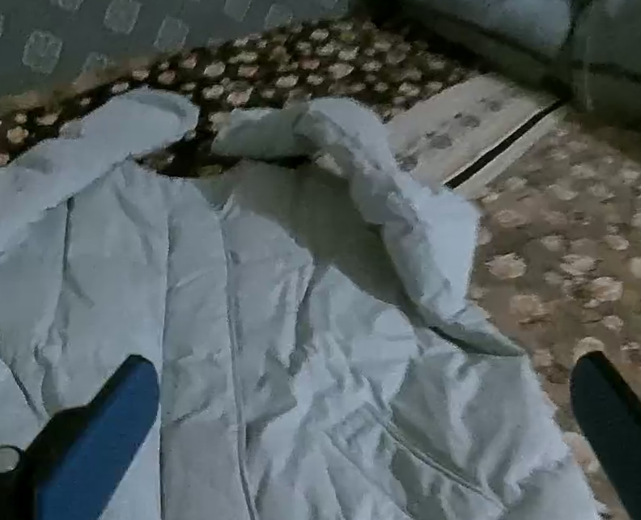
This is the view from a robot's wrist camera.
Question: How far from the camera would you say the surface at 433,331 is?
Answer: Roughly 43.0 cm from the viewpoint.

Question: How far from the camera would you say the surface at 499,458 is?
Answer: Roughly 32.8 cm from the viewpoint.

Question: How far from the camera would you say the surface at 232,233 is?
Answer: Roughly 43.5 cm from the viewpoint.

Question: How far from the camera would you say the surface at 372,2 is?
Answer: Roughly 126.0 cm from the viewpoint.

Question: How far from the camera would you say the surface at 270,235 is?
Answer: Roughly 44.1 cm from the viewpoint.

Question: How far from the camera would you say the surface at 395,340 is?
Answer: Roughly 41.3 cm from the viewpoint.

